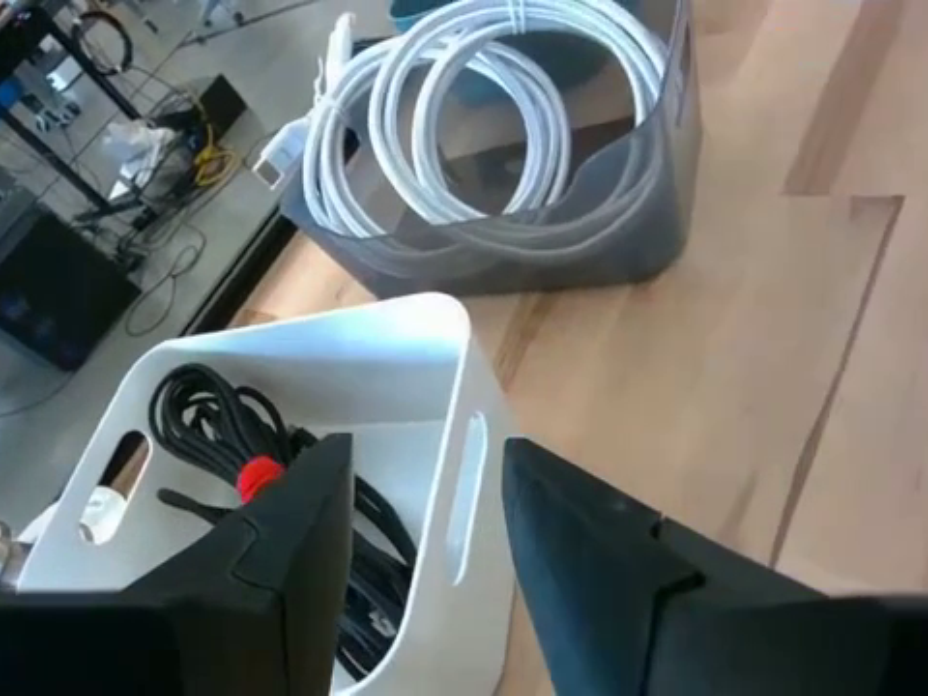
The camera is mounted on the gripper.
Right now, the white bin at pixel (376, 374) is 6.8 inches from the gripper tips.
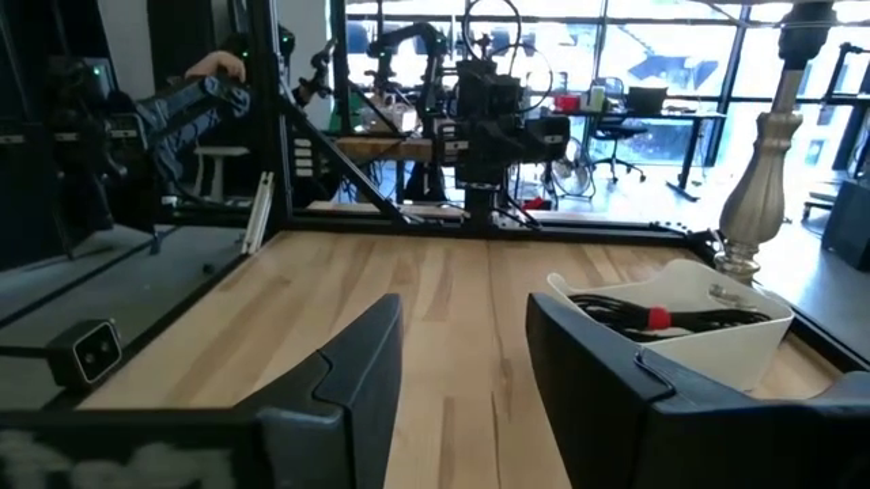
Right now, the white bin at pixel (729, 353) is 15.0 inches from the gripper tips.
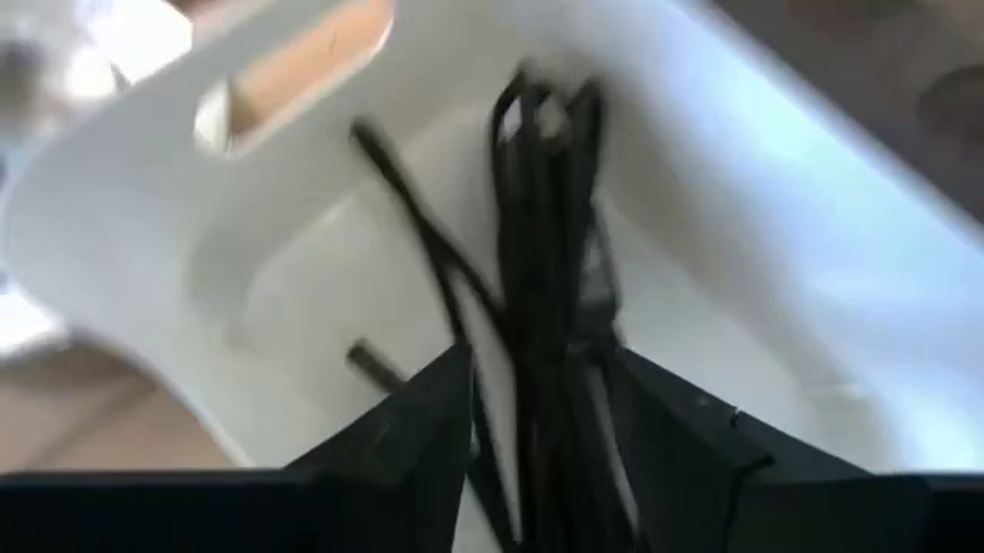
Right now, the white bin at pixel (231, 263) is 4.0 inches from the gripper tips.
